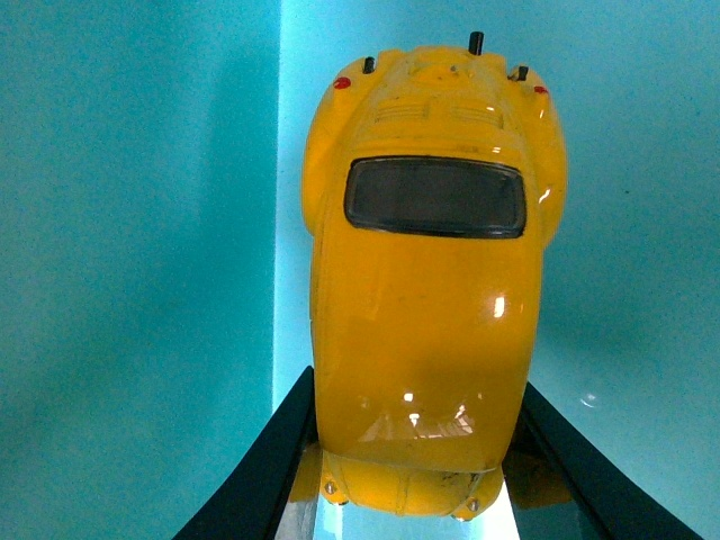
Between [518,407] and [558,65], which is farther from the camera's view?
[558,65]

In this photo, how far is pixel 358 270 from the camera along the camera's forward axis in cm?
6.9

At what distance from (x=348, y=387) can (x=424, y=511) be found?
0.034 m

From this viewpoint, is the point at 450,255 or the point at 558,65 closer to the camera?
the point at 450,255

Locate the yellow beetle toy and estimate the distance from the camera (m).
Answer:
(426,325), 0.068 m

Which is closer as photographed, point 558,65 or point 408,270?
point 408,270

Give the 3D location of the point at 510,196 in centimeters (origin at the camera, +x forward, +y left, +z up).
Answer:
(6.8, -2.3, 1.2)

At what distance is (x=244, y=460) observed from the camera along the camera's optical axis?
0.222 ft

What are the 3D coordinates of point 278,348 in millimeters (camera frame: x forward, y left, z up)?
(165, 30, -26)

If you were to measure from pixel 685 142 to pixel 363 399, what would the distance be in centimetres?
12.2

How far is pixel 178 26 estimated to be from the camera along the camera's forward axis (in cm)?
11.8

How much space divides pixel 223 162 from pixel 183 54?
0.101ft

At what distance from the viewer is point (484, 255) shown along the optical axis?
6.7 centimetres

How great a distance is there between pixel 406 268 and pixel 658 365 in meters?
0.102

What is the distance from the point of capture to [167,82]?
114 millimetres

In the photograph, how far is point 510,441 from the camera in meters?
0.076

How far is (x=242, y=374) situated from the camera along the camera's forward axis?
0.481 ft

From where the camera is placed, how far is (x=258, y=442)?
7.0 centimetres
